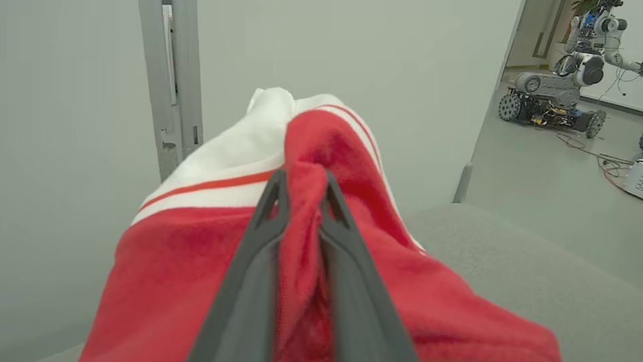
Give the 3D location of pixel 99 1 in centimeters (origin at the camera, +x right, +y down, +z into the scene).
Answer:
(-30.4, -24.7, 40.4)

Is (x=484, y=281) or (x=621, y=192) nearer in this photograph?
(x=484, y=281)

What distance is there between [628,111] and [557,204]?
2002mm

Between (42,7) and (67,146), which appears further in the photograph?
(67,146)

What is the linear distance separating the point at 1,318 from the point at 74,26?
0.510m

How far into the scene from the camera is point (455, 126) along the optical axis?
1072 millimetres

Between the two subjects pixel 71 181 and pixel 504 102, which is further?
pixel 504 102

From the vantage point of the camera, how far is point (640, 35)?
2.811m

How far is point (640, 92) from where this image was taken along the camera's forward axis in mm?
2710

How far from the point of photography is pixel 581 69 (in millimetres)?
2493

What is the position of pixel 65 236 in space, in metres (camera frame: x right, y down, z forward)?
(-0.433, 0.096, 0.515)

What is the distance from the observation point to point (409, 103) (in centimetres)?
89.3

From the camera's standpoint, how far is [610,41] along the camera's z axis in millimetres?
2403

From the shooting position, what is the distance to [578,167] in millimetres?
2041

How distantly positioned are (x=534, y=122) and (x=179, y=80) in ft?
9.250

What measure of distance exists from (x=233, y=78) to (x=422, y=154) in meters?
0.664

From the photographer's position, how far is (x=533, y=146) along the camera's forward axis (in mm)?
2302
